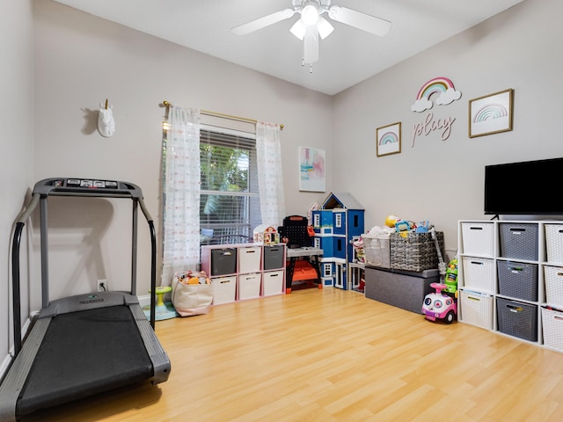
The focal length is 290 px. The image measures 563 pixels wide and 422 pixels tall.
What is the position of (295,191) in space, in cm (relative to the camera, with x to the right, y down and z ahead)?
(20, -28, 411)

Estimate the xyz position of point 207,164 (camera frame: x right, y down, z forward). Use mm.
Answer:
(-887, -551, 3424)

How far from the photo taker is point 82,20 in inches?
106

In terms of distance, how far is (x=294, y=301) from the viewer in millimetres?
3270

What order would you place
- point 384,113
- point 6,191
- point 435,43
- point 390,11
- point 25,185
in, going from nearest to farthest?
point 6,191, point 25,185, point 390,11, point 435,43, point 384,113

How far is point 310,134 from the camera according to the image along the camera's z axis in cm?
428

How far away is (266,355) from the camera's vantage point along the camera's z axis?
197 centimetres

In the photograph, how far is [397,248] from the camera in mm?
3021

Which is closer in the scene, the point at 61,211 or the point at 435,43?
the point at 61,211

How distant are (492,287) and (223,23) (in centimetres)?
344

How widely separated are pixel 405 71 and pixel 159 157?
10.0 ft

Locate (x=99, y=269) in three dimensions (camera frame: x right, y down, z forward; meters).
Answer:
(-1.73, 0.56, 2.73)

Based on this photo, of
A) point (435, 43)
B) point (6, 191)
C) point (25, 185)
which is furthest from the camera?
point (435, 43)

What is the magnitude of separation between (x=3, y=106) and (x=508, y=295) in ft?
12.2

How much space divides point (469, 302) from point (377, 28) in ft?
7.97

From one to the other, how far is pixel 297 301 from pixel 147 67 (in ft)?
9.85

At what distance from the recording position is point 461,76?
2945 mm

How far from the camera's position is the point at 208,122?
3385mm

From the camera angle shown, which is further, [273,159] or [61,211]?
[273,159]

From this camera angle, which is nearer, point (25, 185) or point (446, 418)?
point (446, 418)

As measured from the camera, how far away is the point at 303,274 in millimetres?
3777

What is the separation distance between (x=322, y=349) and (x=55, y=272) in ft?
7.81

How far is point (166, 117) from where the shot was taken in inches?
123
